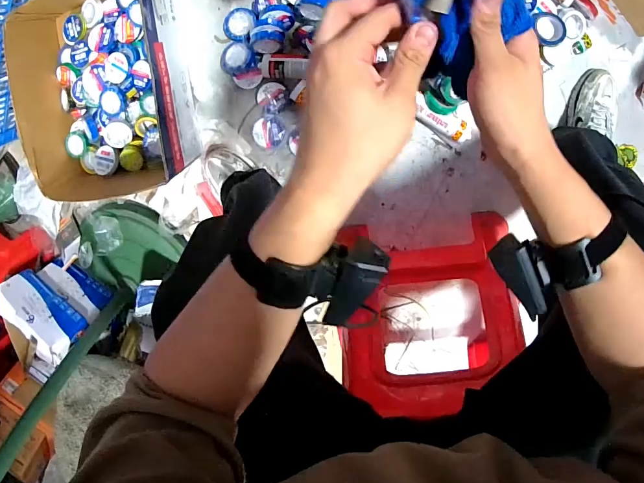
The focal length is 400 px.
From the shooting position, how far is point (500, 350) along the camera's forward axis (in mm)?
583

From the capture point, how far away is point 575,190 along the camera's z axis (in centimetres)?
24.0

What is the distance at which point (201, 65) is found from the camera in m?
0.76

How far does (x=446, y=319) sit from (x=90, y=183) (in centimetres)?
96.9

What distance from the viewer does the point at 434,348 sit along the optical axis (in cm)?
107.2

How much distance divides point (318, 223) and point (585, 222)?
0.19 metres

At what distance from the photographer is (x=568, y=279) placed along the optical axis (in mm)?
259

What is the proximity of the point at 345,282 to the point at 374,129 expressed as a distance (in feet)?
0.36

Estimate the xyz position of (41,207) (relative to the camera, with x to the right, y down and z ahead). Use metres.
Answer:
(-0.792, -0.084, 0.924)

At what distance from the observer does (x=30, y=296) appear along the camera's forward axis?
2.743 feet

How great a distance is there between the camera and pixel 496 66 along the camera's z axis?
214 millimetres

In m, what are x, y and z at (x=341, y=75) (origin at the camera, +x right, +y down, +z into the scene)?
(0.011, -0.095, 0.215)

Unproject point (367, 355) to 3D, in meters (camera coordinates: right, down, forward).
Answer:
(0.072, 0.183, 0.623)

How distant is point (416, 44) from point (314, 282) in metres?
0.17

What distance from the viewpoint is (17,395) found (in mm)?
949

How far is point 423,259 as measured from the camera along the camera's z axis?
91.1cm

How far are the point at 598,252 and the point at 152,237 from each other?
95.4cm

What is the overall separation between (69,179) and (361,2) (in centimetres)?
83.9
